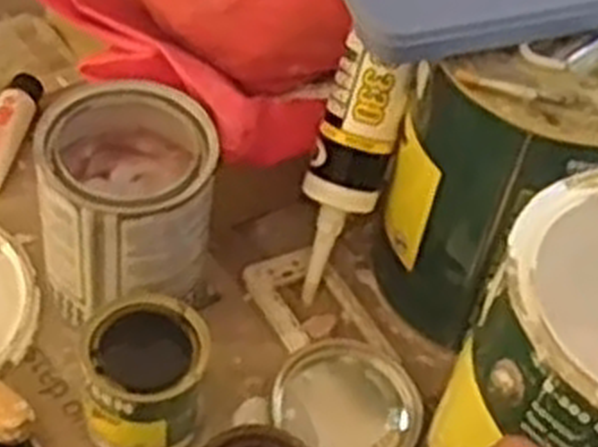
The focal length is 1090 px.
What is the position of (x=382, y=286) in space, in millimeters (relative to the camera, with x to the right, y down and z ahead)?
(57, 44, 747)

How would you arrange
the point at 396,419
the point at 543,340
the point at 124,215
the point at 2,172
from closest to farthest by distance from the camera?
the point at 543,340
the point at 124,215
the point at 396,419
the point at 2,172

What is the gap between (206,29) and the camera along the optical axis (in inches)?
27.64

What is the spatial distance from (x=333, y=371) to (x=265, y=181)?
0.18 metres

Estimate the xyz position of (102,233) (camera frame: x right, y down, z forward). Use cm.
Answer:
(-11.1, 0.5, 61.1)

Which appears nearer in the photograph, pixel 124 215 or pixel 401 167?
pixel 124 215

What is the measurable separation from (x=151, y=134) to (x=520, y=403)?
0.31 metres

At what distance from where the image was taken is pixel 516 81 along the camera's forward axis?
600 millimetres

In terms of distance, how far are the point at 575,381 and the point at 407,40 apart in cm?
20.9

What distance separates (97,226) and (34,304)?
12.2 centimetres

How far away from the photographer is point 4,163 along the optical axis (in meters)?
0.76

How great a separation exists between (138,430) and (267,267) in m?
0.17

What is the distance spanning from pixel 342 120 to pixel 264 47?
0.08 meters

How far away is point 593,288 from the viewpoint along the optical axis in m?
0.63

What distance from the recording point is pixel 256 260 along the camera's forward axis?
74.4 cm

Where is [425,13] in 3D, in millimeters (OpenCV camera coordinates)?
(67, -112, 593)

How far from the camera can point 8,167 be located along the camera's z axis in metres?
0.76

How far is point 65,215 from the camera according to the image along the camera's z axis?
617 mm

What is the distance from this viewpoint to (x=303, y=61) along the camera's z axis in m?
0.72

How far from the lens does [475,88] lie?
59.3 centimetres

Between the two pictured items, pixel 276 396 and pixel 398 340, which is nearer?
pixel 276 396

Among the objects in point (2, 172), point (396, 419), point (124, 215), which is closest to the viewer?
point (124, 215)

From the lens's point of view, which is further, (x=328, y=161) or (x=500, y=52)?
(x=328, y=161)
